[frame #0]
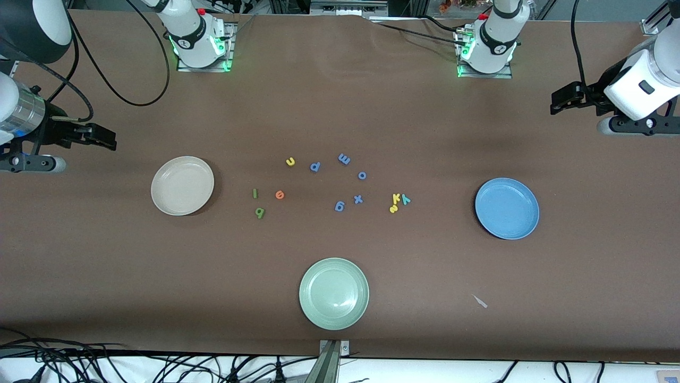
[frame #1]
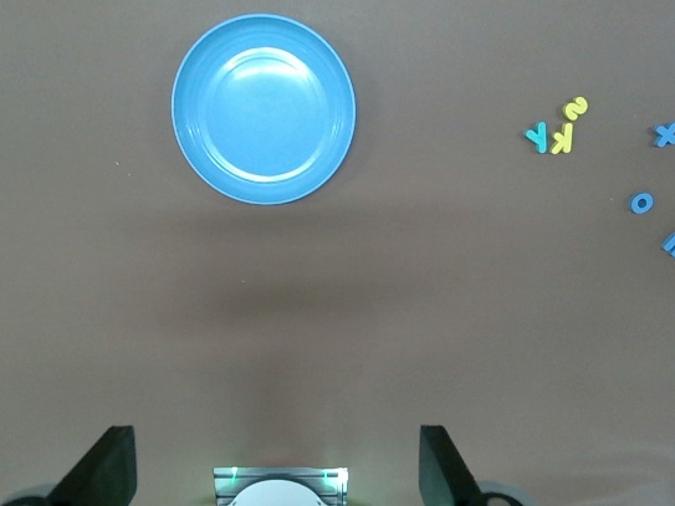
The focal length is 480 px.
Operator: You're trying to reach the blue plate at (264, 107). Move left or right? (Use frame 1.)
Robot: Left
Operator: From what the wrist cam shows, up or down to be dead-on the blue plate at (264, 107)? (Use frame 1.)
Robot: Up
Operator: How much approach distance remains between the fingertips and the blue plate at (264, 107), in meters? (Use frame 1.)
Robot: About 0.384 metres
